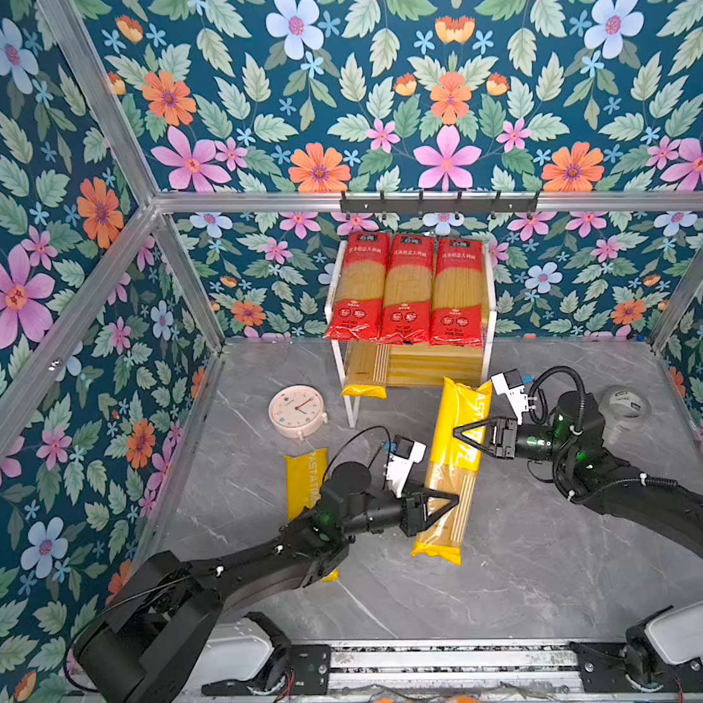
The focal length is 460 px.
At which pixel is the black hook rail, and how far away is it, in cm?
(383, 205), 93.6 cm
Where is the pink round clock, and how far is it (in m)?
(297, 410), 1.058 m
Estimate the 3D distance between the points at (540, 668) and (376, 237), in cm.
82.4
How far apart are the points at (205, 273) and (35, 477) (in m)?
0.578
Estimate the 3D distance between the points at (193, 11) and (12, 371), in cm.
60.6
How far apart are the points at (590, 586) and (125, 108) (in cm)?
120.4
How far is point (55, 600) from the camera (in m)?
0.739
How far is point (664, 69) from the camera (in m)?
0.774
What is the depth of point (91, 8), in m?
0.716
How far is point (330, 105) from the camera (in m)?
0.817
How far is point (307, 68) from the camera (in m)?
0.770
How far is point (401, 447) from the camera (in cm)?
72.1
